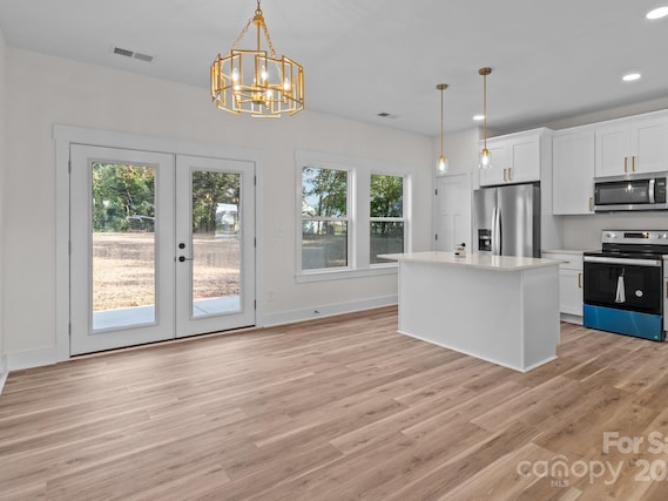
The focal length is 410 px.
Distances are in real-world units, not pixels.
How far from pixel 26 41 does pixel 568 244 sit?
6416 millimetres

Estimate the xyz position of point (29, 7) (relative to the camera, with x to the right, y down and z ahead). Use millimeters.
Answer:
(-2137, -1712, 2965)

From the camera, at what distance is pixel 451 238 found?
21.8ft

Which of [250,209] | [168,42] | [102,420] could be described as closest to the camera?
[102,420]

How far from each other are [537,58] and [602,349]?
2.88 m

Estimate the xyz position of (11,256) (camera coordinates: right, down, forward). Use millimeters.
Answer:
(-2746, 49, 3594)

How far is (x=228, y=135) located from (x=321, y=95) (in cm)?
117

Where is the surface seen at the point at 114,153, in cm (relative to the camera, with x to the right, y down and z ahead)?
(-212, -94, 405)

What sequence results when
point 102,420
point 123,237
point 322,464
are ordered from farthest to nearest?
point 123,237
point 102,420
point 322,464

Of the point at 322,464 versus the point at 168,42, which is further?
the point at 168,42

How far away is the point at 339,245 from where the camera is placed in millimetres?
6001

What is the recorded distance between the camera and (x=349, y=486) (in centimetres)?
195

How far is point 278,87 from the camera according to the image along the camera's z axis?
2245 mm

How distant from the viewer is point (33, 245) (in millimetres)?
3697

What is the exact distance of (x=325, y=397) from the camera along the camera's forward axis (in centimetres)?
297

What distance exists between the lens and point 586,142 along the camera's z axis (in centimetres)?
502

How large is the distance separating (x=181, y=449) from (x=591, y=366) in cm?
331

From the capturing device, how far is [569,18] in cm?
295

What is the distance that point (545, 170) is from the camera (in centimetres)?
533

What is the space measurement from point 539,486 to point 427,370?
1588 millimetres

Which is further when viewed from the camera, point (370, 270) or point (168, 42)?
point (370, 270)

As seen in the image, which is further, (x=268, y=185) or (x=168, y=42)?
(x=268, y=185)

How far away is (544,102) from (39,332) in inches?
233
